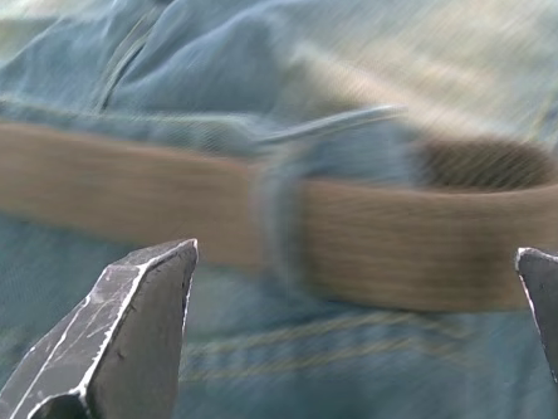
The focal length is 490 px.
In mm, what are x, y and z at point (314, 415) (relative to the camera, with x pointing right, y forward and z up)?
(9, 119, -49)

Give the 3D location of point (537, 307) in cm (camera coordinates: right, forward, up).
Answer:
(5.1, 9.4, -2.0)

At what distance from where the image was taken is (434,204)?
0.113 meters

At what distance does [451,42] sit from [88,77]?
166 mm

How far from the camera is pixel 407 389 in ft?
0.369

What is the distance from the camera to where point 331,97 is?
19.5 centimetres

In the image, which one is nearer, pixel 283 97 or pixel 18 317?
pixel 18 317

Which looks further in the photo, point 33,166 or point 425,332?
point 33,166

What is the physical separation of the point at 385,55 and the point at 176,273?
0.514 feet

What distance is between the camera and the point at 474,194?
0.112 m

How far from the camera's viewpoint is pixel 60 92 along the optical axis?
0.757ft

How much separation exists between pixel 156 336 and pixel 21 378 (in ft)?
0.068

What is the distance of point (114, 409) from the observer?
0.065 meters

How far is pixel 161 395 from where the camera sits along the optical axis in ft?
0.262

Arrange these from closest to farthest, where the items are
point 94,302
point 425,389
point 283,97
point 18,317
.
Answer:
point 94,302 → point 425,389 → point 18,317 → point 283,97

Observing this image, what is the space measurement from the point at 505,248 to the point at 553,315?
0.025 meters

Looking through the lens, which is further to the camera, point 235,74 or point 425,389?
point 235,74

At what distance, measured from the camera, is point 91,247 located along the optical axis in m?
0.162

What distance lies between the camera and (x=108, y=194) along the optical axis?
6.46 inches

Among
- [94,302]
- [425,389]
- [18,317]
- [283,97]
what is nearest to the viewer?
[94,302]

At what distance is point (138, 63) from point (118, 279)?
0.574 ft

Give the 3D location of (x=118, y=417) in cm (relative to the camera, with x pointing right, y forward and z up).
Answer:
(-2.0, 6.6, -2.7)

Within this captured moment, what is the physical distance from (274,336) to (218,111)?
0.108 metres
